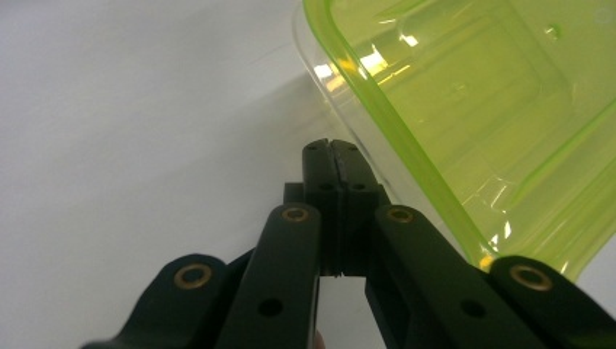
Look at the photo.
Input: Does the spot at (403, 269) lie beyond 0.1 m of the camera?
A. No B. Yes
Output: A. No
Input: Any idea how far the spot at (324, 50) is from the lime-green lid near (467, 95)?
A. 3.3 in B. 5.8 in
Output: A. 3.3 in
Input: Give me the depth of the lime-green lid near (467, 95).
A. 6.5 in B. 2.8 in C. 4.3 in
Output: A. 6.5 in
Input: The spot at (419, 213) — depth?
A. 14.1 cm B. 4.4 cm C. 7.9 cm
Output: C. 7.9 cm
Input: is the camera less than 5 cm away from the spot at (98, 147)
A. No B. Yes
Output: A. No
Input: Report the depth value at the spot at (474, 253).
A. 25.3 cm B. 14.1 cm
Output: B. 14.1 cm
